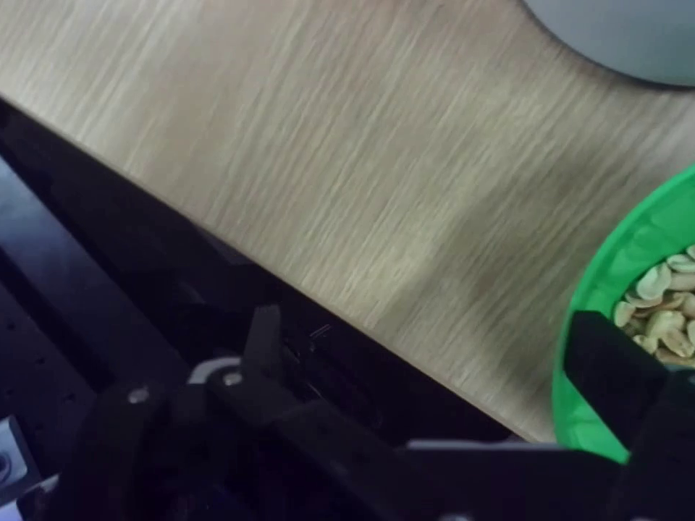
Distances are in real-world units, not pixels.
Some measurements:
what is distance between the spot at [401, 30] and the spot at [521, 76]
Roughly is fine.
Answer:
6 cm
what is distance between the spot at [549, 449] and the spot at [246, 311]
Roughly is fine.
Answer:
19 cm
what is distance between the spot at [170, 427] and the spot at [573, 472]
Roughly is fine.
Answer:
8 cm
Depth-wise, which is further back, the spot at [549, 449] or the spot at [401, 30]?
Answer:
The spot at [401, 30]
